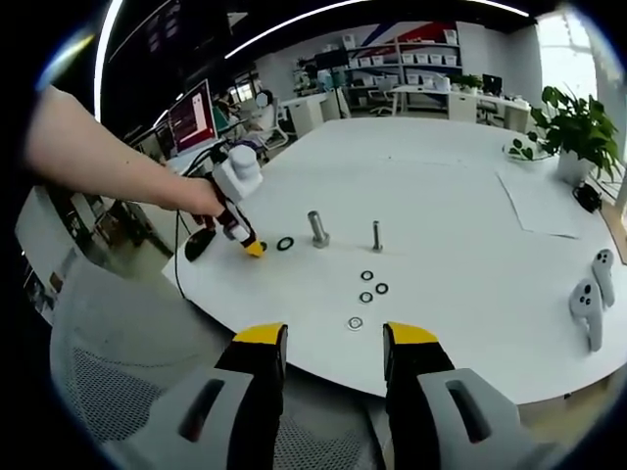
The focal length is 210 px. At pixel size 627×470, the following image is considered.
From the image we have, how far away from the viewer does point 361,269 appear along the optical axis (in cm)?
31.9

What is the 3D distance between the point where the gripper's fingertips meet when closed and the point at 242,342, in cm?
6.9

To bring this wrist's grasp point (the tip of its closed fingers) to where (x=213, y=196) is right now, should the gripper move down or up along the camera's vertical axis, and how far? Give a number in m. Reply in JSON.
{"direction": "up", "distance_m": 0.113}

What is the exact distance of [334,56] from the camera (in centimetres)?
274.7

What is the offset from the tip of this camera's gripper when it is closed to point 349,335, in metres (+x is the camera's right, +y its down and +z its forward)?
(0.017, 0.076, 0.118)

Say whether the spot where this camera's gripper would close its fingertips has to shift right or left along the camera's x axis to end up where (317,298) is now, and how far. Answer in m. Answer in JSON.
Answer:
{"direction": "left", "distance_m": 0.025}

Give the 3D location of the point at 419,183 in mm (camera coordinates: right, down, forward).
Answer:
(224, -123, 456)

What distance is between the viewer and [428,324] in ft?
0.747

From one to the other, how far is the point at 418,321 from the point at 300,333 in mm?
161

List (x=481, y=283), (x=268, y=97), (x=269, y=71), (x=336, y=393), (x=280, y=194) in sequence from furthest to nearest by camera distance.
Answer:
(x=269, y=71) > (x=268, y=97) > (x=280, y=194) > (x=481, y=283) > (x=336, y=393)

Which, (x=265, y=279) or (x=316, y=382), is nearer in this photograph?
(x=316, y=382)

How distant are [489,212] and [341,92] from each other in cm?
426.2

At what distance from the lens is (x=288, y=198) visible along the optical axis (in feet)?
1.750

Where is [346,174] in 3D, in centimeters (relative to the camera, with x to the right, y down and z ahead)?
(5.3, -16.5, 55.8)

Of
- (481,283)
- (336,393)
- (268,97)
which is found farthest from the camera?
(268,97)

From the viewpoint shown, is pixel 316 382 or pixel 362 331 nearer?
pixel 316 382

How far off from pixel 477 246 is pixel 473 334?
0.526 feet

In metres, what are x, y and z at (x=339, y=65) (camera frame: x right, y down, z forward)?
(0.225, -3.108, 2.859)

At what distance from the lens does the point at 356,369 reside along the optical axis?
0.210 m

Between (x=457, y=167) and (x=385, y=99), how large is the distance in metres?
4.834

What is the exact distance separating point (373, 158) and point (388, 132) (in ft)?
0.929

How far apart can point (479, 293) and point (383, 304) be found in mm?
148

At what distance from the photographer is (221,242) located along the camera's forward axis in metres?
0.463

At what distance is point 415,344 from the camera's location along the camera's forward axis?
0.082m

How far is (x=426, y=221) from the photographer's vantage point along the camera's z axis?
0.360 m

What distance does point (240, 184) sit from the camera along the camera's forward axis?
0.946 feet

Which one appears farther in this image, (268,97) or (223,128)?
(268,97)
